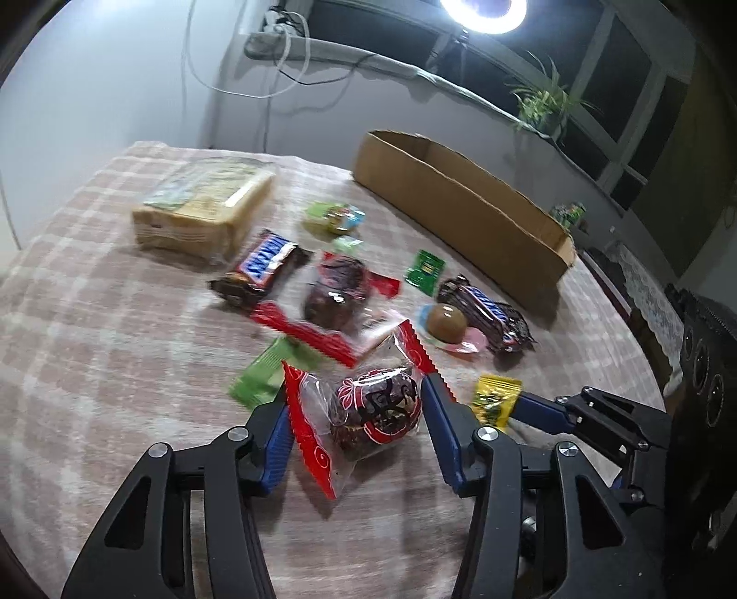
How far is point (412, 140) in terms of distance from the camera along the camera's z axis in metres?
0.35

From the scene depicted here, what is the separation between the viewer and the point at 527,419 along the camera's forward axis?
0.13 meters

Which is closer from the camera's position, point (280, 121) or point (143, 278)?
point (143, 278)

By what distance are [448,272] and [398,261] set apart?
0.05m

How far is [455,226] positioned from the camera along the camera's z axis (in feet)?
0.83

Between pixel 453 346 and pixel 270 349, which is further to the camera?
pixel 453 346

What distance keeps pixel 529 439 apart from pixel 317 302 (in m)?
0.15

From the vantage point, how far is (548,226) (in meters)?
0.32

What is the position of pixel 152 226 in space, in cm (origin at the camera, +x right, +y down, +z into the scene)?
(-13.5, -5.2, 13.9)

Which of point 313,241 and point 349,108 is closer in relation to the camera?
point 313,241

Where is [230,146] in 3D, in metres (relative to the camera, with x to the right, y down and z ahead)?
(-0.351, -0.425, 0.603)

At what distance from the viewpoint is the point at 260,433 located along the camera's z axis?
3.03 inches

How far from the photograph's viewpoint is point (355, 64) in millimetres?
484

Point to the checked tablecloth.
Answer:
[106,369]

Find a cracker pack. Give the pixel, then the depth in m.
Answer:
[203,211], 0.148 m

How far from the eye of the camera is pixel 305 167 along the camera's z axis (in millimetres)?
297

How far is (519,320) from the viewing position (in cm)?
21.3

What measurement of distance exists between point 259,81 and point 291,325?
69.2cm

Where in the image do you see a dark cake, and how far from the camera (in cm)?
(376, 415), 9.9 cm

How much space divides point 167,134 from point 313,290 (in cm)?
48.3
